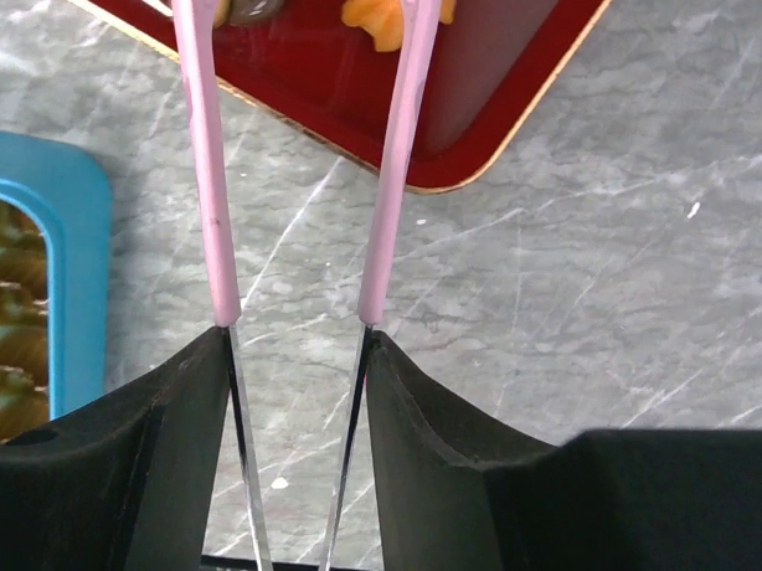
The sideways direction that takes the gripper away from the orange flower-shaped cookie at (370, 9) is left.
camera-frame move from the red tray at (297, 62) to the orange flower-shaped cookie at (370, 9): 28 mm to the right, 15 mm up and 15 mm back
